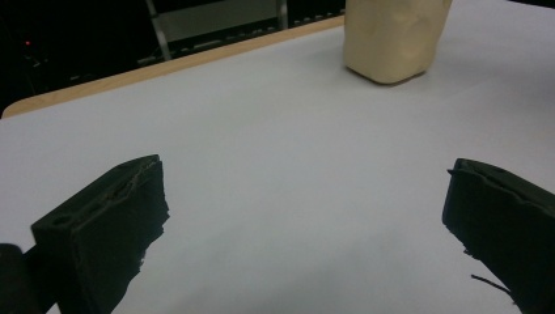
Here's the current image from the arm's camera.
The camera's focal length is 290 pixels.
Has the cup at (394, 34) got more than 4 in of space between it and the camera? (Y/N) Y.
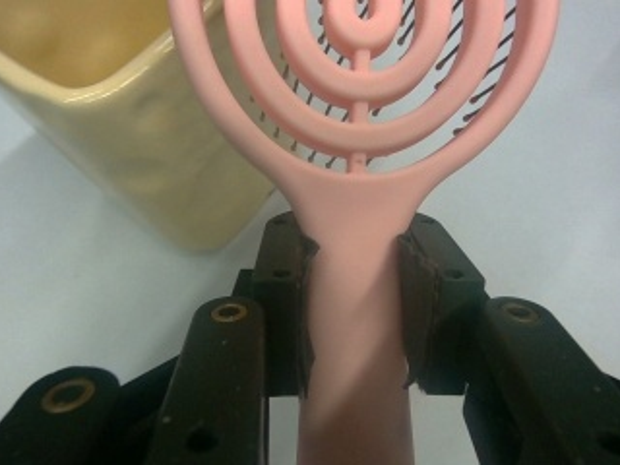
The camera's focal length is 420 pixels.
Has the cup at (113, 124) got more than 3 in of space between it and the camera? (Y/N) Y.
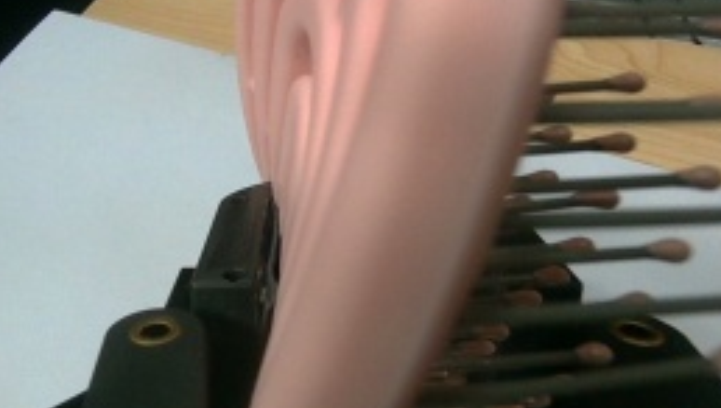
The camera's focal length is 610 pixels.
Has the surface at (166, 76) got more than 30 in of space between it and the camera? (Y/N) N.
